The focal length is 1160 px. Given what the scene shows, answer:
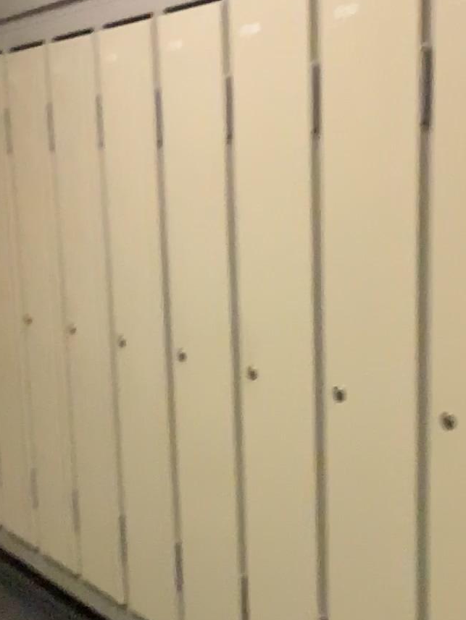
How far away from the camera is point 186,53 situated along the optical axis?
2.71 metres

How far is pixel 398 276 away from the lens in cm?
213

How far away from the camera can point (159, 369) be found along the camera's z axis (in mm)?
2964

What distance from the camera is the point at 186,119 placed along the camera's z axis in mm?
2730

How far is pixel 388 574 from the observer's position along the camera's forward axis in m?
2.22

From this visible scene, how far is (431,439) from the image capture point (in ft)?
6.84

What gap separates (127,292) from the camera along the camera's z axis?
3082mm

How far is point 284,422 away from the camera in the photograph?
2.48m

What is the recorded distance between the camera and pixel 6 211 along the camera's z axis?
3.75m
